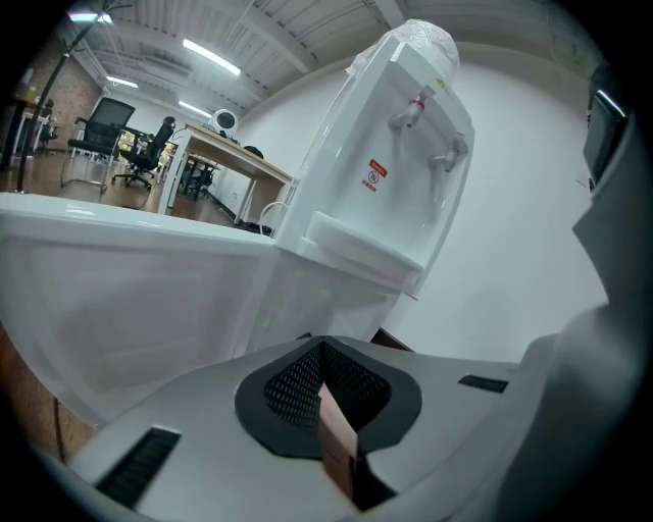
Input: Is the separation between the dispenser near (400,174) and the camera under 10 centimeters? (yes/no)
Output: no
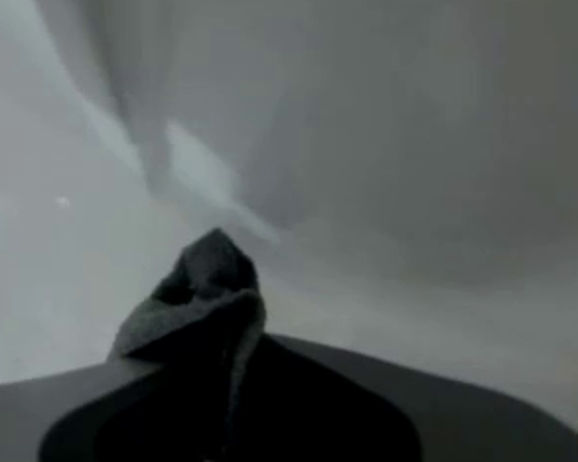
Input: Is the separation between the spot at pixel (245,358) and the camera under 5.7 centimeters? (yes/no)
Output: no
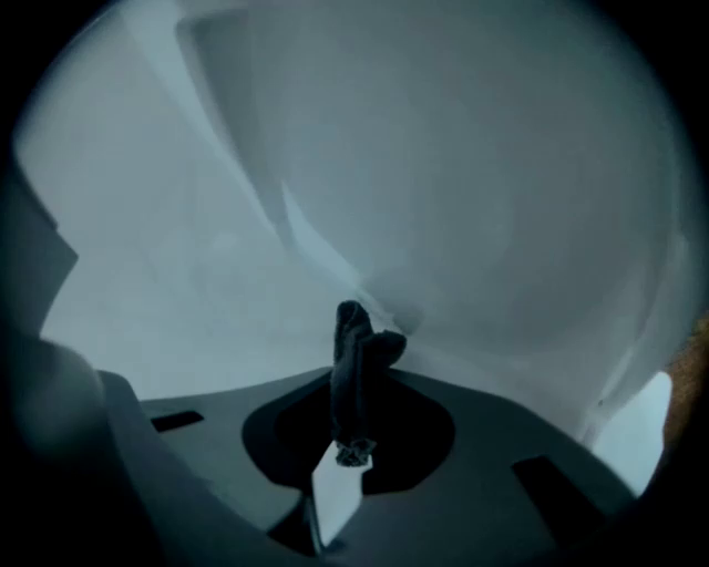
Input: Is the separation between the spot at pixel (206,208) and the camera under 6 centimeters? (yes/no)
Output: no
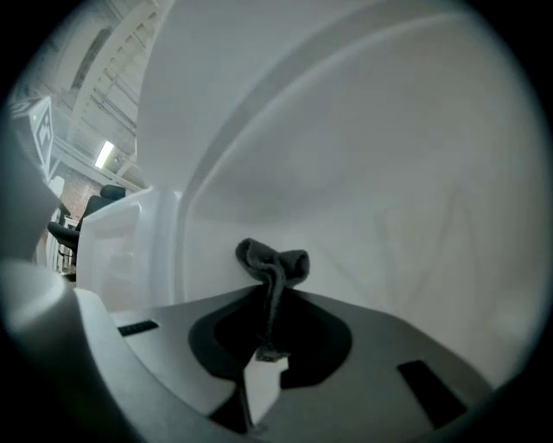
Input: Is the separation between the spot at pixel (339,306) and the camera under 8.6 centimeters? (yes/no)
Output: yes
